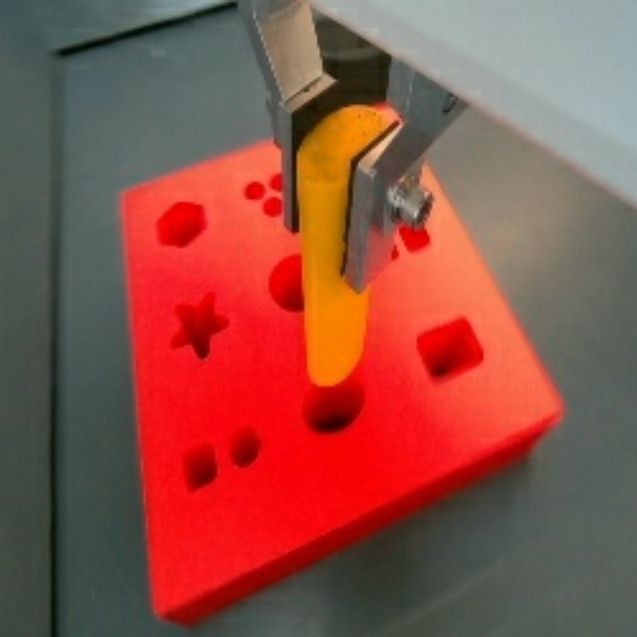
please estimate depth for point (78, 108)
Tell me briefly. Close to 43.3 cm.
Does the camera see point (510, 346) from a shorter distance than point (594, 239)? yes
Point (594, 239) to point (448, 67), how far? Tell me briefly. Straight line: 34.6 cm.
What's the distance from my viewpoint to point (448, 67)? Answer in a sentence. It's about 6.9 cm away.
